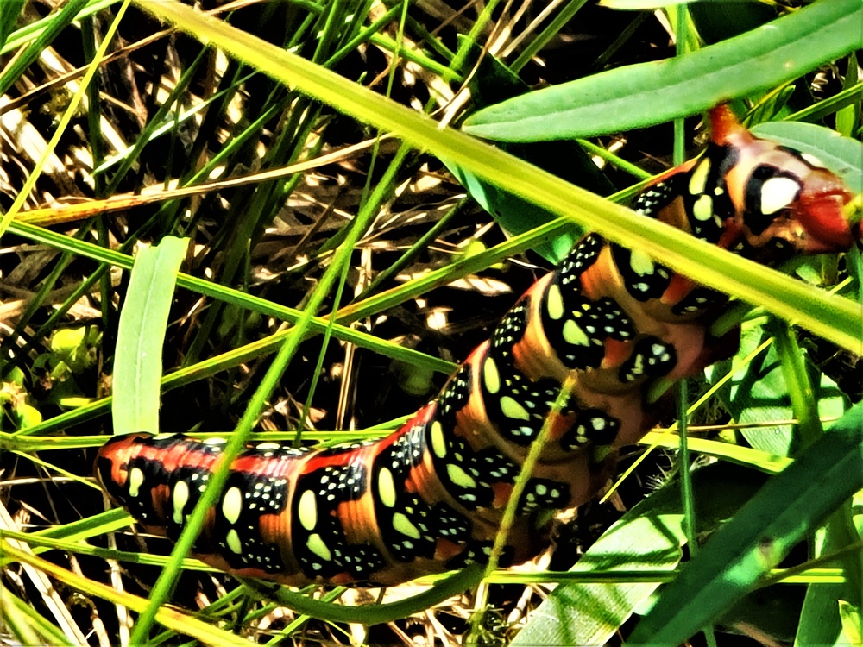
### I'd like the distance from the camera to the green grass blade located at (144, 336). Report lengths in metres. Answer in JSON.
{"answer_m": 0.113}

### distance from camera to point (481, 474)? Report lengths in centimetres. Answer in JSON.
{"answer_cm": 10.2}

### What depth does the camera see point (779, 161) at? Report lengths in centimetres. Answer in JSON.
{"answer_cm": 8.2}

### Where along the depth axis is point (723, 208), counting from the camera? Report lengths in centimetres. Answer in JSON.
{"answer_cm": 8.4}

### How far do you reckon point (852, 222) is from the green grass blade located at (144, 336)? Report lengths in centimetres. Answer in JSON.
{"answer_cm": 6.3}

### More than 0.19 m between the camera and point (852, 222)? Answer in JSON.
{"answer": false}

